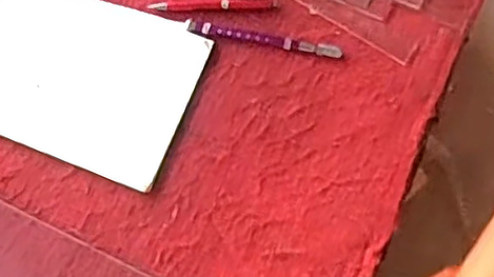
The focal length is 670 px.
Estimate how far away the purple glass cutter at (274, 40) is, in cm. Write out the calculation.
Edge pixels: (187, 26), (344, 56)
True size across the line of sight ≈ 17.1 cm
Size in the image = sqrt((344 - 187)^2 + (56 - 26)^2) = 160 px
Depth = focal length * true size / size in the image = 670 * 17.1 / 160 = 71.6 cm
